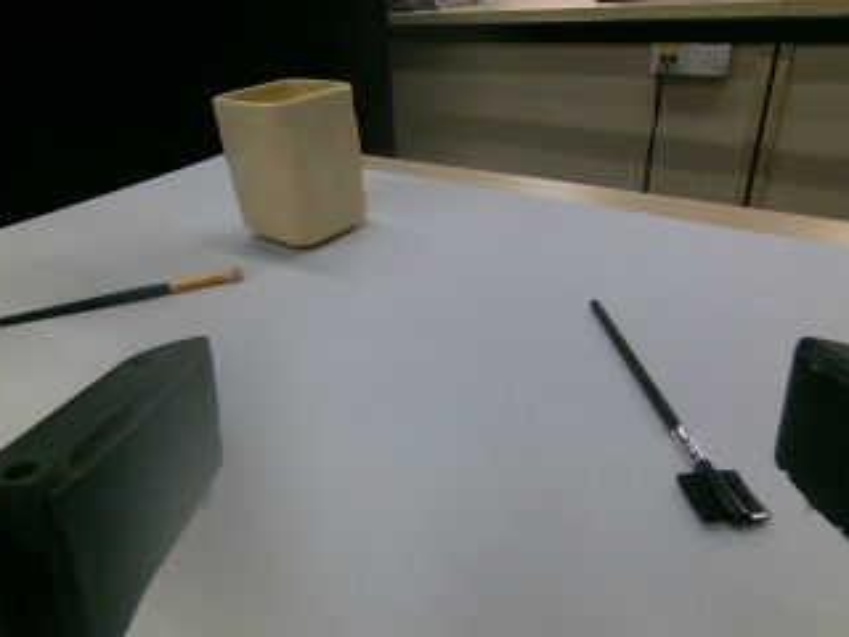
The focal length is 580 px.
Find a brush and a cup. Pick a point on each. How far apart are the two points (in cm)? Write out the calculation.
Brush: at (720, 497), depth ≈ 21.3 cm
Cup: at (287, 118), depth ≈ 39.1 cm
Difference across the image ≈ 29.1 cm
Depth difference = 39.1 - 21.3 = 17.8 cm
Distance = √(difference across the image² + depth difference²) = √(29.1² + 17.8²) = 34.1 cm
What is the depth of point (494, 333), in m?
0.327
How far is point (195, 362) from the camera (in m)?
0.085
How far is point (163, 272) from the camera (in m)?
0.430
